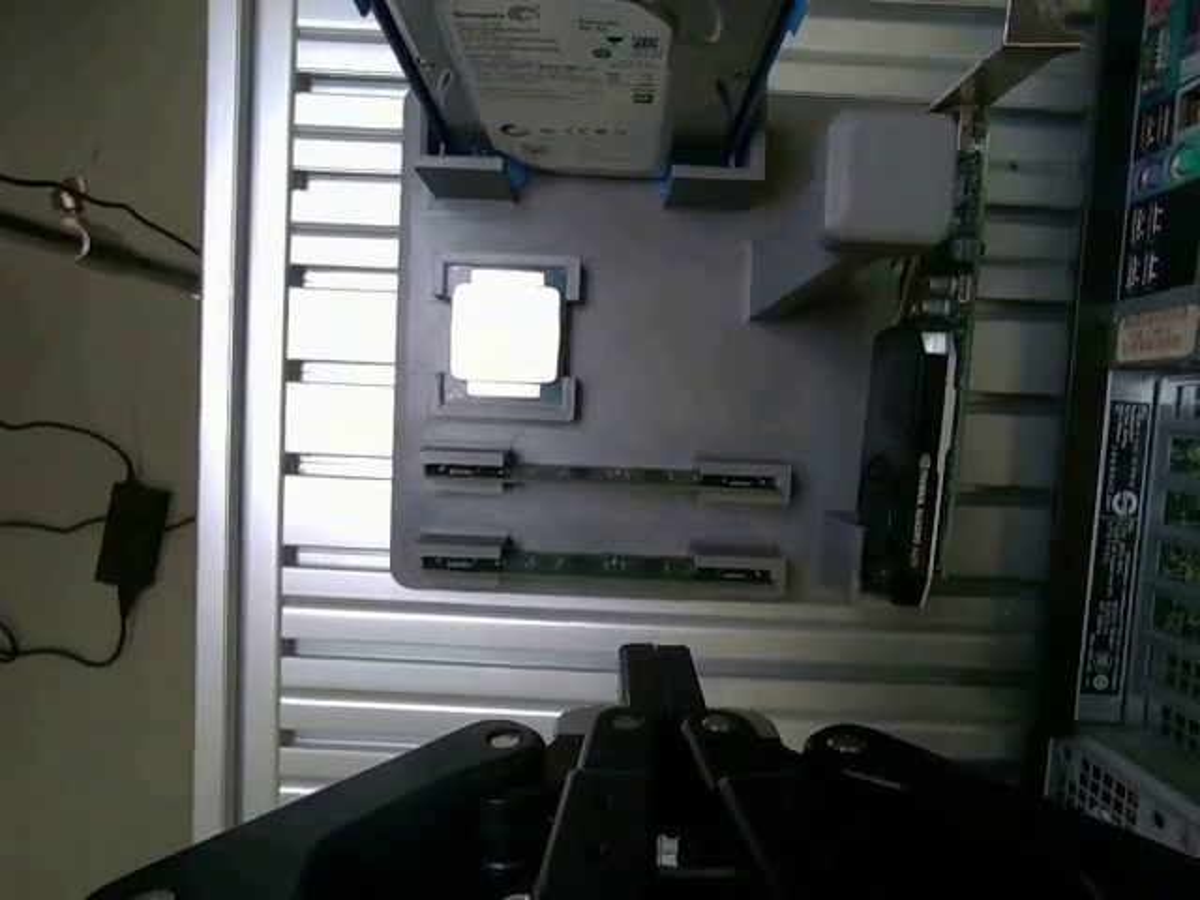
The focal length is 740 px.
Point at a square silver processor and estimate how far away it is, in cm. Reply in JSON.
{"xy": [507, 317], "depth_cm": 28.8}
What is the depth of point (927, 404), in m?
0.228
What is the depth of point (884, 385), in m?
0.259
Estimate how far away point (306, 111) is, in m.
0.308
